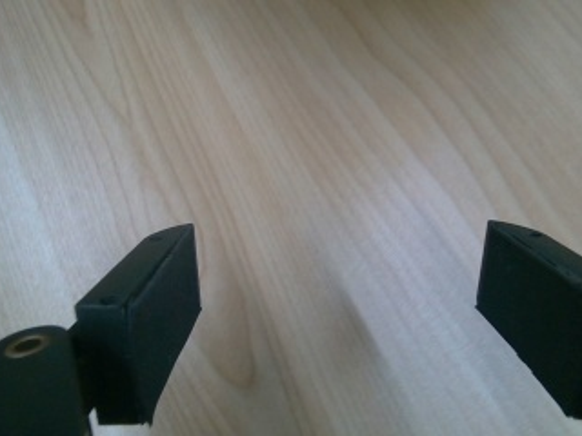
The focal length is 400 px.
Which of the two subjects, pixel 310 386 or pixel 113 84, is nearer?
pixel 310 386

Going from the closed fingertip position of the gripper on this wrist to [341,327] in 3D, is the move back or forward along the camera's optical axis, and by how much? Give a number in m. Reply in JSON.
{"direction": "forward", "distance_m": 0.023}

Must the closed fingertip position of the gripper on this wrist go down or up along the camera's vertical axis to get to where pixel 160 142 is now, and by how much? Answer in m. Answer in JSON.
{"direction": "up", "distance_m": 0.037}

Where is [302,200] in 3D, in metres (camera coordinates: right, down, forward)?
(0.005, -0.006, 0.149)

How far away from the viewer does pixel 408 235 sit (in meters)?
0.150

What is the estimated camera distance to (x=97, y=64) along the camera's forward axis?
15.7 centimetres

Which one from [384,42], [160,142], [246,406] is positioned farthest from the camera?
[384,42]

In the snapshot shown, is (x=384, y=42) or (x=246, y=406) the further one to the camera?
(x=384, y=42)

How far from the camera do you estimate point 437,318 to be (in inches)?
5.53

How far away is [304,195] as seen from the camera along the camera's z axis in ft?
0.491

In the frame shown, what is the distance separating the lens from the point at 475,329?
141mm

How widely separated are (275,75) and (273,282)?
8.7 centimetres

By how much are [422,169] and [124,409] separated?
13.4 cm

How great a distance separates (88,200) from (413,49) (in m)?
0.152

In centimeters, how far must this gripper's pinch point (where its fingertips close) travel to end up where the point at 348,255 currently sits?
3.4

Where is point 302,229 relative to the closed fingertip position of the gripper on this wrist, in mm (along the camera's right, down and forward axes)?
(-8, -4, 33)

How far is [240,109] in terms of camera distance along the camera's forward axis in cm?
15.8

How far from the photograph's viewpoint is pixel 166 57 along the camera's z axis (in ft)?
0.531

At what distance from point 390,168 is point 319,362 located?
0.080 meters

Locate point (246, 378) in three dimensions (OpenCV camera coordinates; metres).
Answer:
(-0.014, 0.051, 0.126)

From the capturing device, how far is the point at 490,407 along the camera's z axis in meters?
0.133

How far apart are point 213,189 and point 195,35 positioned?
7.1cm

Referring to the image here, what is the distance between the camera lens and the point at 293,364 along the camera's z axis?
12.9cm

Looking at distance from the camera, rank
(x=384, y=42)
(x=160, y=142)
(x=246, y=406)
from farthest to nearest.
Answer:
(x=384, y=42), (x=160, y=142), (x=246, y=406)

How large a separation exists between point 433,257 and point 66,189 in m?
0.135

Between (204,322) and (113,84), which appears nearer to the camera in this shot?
(204,322)

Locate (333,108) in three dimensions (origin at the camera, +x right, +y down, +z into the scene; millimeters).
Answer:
(18, -46, 164)
